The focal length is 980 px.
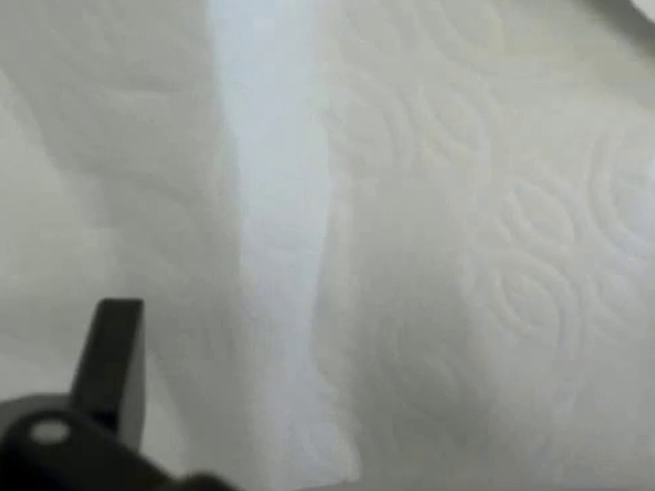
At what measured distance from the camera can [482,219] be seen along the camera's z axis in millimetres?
276

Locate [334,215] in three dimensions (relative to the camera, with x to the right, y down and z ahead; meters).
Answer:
(0.001, -0.008, 0.269)

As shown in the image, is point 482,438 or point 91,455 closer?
point 91,455

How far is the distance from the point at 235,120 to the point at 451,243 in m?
0.070

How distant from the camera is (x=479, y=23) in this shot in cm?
25.4

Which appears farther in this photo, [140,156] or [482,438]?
[482,438]

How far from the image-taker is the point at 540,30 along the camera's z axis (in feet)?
0.846

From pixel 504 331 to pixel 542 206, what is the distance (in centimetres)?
3.9

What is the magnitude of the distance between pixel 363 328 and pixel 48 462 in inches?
7.18

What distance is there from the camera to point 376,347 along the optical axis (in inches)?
11.33

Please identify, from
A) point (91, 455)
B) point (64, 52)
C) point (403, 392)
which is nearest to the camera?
point (91, 455)

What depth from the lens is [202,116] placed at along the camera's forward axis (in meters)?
0.253

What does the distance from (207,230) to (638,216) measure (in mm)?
120

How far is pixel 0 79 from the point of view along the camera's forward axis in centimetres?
24.1

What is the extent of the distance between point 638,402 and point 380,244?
0.322 feet

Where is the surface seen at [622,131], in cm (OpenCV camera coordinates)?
(7.8, -3.1, 27.3)

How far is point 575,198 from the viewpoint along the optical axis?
0.278 metres

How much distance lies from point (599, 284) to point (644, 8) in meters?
0.078

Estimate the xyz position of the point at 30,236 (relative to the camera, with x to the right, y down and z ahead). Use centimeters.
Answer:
(-8.1, -0.2, 26.0)

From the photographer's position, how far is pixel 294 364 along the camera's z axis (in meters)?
0.285

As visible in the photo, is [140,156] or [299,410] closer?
[140,156]

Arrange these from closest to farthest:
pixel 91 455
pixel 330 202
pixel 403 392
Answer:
1. pixel 91 455
2. pixel 330 202
3. pixel 403 392

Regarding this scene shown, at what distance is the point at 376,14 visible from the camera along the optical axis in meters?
0.249
